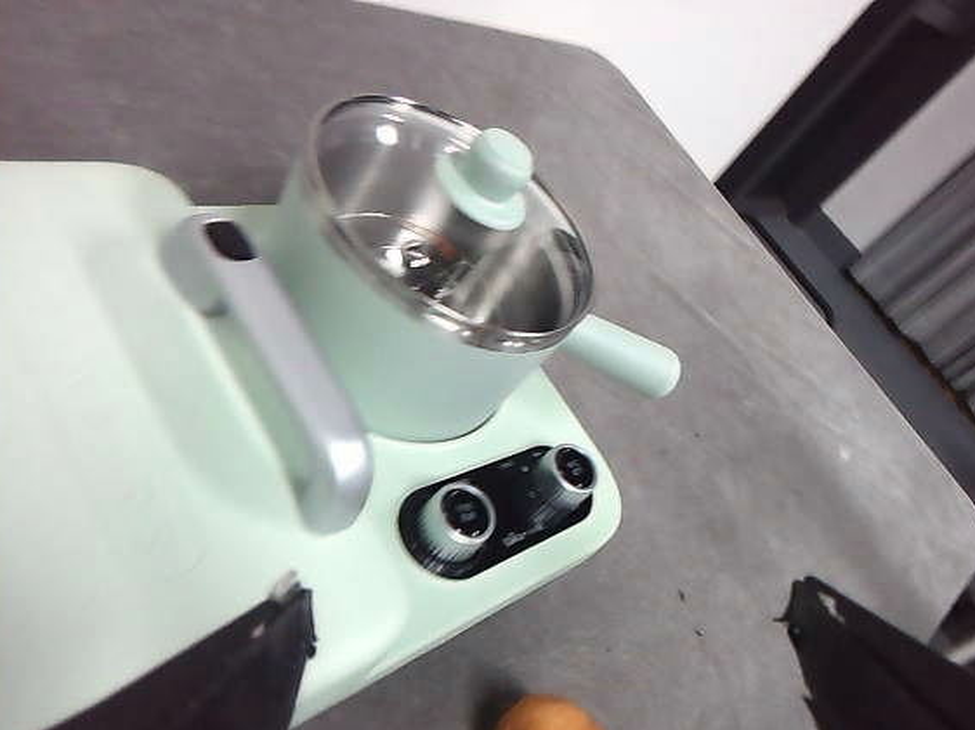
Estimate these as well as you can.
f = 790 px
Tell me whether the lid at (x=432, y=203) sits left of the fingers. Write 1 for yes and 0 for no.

1

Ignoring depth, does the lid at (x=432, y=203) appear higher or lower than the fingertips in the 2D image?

higher

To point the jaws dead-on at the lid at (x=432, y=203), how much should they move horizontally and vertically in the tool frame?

5.8 cm left, then 3.5 cm up

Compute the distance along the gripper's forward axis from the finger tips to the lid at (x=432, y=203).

roughly 28.5 cm

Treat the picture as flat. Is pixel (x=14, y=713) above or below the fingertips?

below

